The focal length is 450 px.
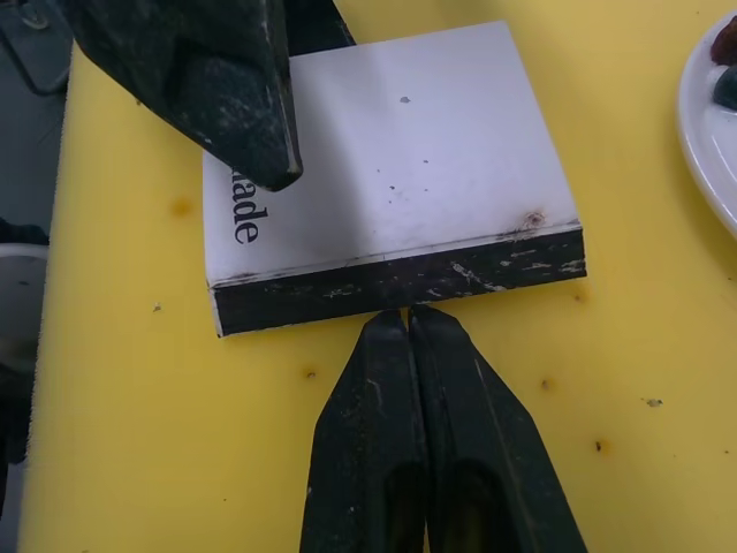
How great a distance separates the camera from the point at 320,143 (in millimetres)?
109

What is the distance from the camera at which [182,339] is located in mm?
107

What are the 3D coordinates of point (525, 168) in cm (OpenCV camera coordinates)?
(3.5, -2.5, 10.4)

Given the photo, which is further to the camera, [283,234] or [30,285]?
[30,285]

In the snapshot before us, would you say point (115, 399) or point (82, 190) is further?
point (82, 190)

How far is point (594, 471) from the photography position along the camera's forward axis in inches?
3.68

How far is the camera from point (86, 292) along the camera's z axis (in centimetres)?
11.5

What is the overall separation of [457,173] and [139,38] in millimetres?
68

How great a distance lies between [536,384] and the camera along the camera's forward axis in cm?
10.0

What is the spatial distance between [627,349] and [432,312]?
4.9 centimetres

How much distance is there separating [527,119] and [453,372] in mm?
70

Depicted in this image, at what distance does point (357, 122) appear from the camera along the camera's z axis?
110 mm

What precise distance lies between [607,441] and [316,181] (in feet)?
0.28

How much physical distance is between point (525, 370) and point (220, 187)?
83 mm

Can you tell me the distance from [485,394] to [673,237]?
3.16 inches

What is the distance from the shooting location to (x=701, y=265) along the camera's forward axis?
11.1 cm

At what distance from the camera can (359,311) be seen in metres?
0.10

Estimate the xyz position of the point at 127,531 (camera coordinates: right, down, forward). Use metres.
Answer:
(-0.051, 0.053, 0.092)

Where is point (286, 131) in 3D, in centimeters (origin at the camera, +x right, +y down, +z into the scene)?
(-1.2, -2.0, 6.3)

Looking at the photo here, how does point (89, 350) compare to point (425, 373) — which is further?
point (89, 350)

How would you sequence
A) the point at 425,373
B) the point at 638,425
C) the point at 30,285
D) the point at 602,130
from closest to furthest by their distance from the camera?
the point at 425,373 → the point at 638,425 → the point at 602,130 → the point at 30,285

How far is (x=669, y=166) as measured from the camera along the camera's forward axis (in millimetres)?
123

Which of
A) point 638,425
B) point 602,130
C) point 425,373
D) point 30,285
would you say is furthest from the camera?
point 30,285
